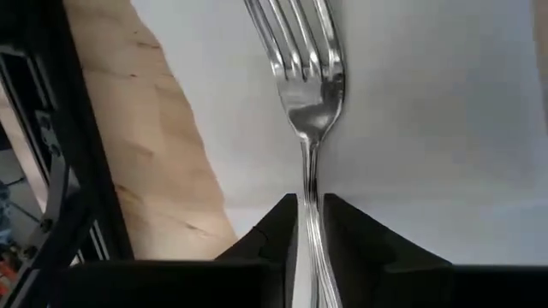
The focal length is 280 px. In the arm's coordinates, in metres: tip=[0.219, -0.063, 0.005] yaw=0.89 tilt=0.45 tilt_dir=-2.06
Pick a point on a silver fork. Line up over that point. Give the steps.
Silver fork: at (311, 81)
Going straight down, the gripper lands at: (315, 185)
Error right in the image ≈ -0.004 m
Error up in the image ≈ 0.044 m
Image right, in the arm's axes = (cos(yaw), sin(yaw)) = (cos(0.89), sin(0.89)) = (0.629, 0.777)
Image up, in the arm's axes = (-sin(yaw), cos(yaw)) = (-0.777, 0.629)
Move = error right × image right + error up × image up = -0.004 × (0.629, 0.777) + 0.044 × (-0.777, 0.629) = (-0.037, 0.025) m
Target = tip + move = (0.219, -0.063) + (-0.037, 0.025) = (0.182, -0.038) m
Distance to move = √((-0.037)² + 0.025²) = 0.045 m
Already lined up (within 0.02 m)? 0.045 ≥ 0.02, so no
